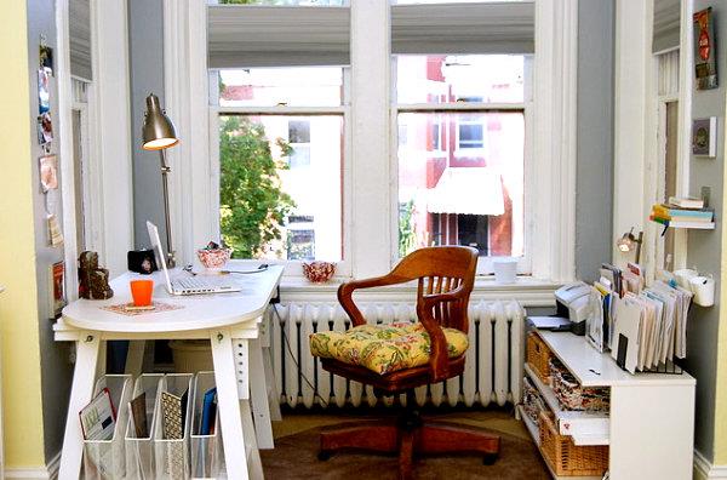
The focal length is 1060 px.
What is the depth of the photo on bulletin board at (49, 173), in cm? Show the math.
Endpoints: (47, 155), (49, 191)
True span ≈ 12.4 cm
Apparent span = √((49 - 47)² + (191 - 155)²) = 36 px
Distance from the camera = focal length × true span / apparent span = 1060 × 12.4 / 36 = 365.1 cm
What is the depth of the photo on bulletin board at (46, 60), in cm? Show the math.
Endpoints: (46, 44), (46, 71)
True span ≈ 9.0 cm
Apparent span = 71 - 44 = 27 px
Distance from the camera = focal length × true span / apparent span = 1060 × 9.0 / 27 = 353.3 cm
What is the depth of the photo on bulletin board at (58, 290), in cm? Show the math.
Endpoints: (57, 262), (58, 315)
True span ≈ 18.6 cm
Apparent span = √((58 - 57)² + (315 - 262)²) = 53 px
Distance from the camera = focal length × true span / apparent span = 1060 × 18.6 / 53 = 372.0 cm
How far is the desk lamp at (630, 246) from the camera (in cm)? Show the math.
Endpoints: (633, 229), (634, 261)
True span ≈ 13.8 cm
Apparent span = √((634 - 633)² + (261 - 229)²) = 32 px
Distance from the camera = focal length × true span / apparent span = 1060 × 13.8 / 32 = 457.1 cm
